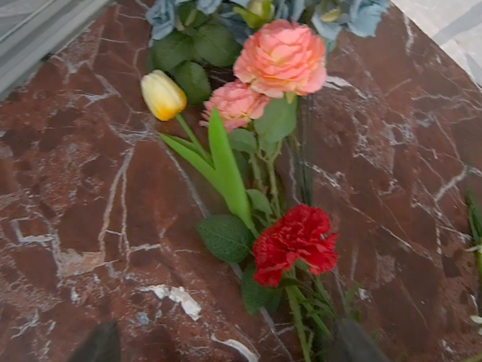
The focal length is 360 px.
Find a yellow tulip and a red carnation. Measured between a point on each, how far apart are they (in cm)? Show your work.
Yellow tulip: pixel (161, 92), depth ≈ 32.7 cm
Red carnation: pixel (297, 237), depth ≈ 27.8 cm
Gap across the image ≈ 15.8 cm
Depth gap = 32.7 − 27.8 = 4.9 cm
Total distance = √(gap across the image² + depth gap²) = √(15.8² + 4.9²) = 16.5 cm
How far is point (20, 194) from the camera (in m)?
0.289
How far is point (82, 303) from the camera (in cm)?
28.1
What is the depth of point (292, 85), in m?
0.289
